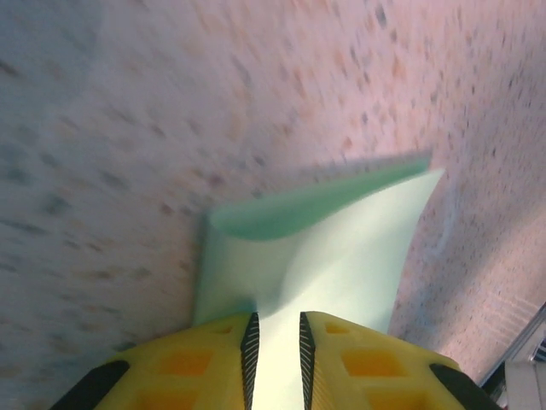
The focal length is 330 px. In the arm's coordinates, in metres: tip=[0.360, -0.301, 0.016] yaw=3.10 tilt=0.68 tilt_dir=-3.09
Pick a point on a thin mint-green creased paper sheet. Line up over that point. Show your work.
Thin mint-green creased paper sheet: at (321, 247)
Spot straight below the gripper: (266, 316)
Offset right in the image ≈ 0.019 m
Offset up in the image ≈ 0.017 m
Image right, in the arm's axes = (cos(yaw), sin(yaw)) = (cos(3.10), sin(3.10)) = (-0.999, 0.042)
Image up, in the arm's axes = (-sin(yaw), cos(yaw)) = (-0.042, -0.999)
Move = offset right × image right + offset up × image up = 0.019 × (-0.999, 0.042) + 0.017 × (-0.042, -0.999) = (-0.020, -0.016) m
Target = tip + move = (0.360, -0.301) + (-0.020, -0.016) = (0.340, -0.317) m
Length of the move = √((-0.020)² + (-0.016)²) = 0.026 m
Lined up to begin with (within 0.02 m)? 0.026 ≥ 0.02, so no
